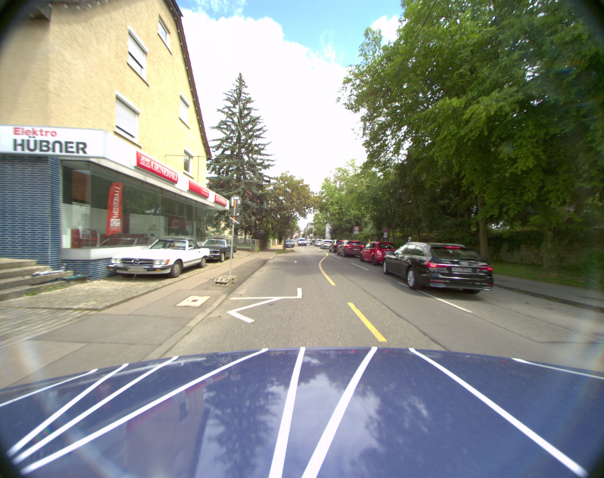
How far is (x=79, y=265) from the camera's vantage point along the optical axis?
603 cm

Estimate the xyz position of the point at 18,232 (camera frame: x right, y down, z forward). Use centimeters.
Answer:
(-754, -23, 561)

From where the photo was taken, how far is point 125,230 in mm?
8775

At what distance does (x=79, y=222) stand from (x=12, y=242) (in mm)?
1412

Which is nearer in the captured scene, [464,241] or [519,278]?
[519,278]

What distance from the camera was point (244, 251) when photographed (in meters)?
21.2

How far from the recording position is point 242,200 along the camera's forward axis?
24271 millimetres

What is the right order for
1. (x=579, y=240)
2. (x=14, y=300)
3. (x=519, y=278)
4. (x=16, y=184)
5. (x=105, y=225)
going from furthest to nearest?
(x=579, y=240) → (x=519, y=278) → (x=105, y=225) → (x=16, y=184) → (x=14, y=300)

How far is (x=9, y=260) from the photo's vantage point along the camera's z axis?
5.63 metres

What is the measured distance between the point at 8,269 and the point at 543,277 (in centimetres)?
1692

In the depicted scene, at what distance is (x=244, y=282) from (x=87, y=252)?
4599 mm

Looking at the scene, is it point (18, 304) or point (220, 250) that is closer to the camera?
point (18, 304)

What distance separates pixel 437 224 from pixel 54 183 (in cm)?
1960

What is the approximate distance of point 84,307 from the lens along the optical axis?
457 centimetres

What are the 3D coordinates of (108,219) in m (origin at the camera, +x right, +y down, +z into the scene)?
(-7.08, -0.79, 7.71)

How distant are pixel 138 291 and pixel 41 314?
190cm

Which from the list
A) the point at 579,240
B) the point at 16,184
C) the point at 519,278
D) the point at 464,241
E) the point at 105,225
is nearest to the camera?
the point at 16,184

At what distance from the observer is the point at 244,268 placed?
1100 centimetres

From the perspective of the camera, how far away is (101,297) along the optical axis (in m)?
5.24

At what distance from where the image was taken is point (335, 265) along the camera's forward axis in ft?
43.8

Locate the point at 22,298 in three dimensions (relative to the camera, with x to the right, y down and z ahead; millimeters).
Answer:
(-6038, 1223, 4568)

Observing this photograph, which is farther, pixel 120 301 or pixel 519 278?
pixel 519 278

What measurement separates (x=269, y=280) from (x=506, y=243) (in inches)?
610
